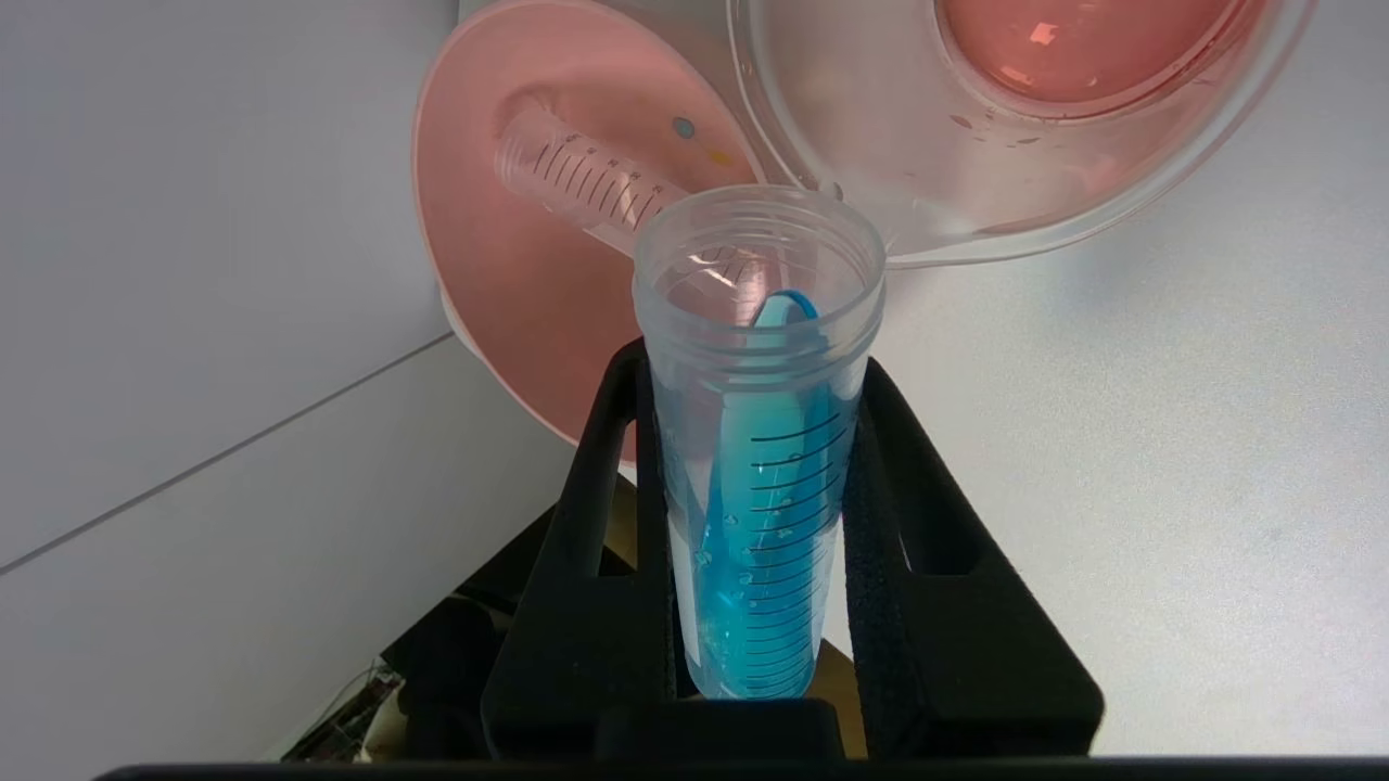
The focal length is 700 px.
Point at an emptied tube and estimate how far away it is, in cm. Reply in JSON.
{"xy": [557, 166], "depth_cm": 23.9}
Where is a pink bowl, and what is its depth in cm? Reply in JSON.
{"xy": [533, 280], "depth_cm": 28.2}
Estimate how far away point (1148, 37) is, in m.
0.174
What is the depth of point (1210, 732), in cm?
25.8
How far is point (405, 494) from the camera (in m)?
0.524
